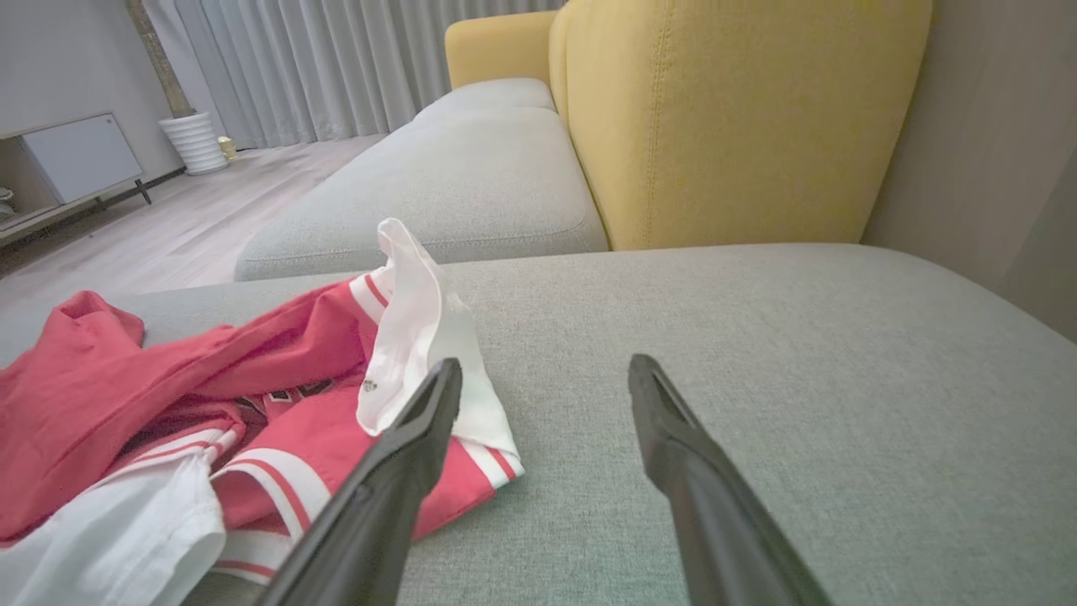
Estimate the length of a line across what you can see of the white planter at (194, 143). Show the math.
Physical size ≈ 27.1 cm
Opposite edges: (177, 150), (215, 135)
Apparent size = √((215 - 177)² + (150 - 135)²) = 41 px
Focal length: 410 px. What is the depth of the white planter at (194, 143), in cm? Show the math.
Depth = focal length · physical size / apparent size = 410 · 27.1 / 41 = 271.0 cm
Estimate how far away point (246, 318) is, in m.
0.346
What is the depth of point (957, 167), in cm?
39.8
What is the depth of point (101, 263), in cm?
160.3
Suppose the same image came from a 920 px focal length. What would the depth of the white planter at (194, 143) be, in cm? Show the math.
Depth = focal length · physical size / apparent size = 920 · 27.1 / 41 = 608.1 cm
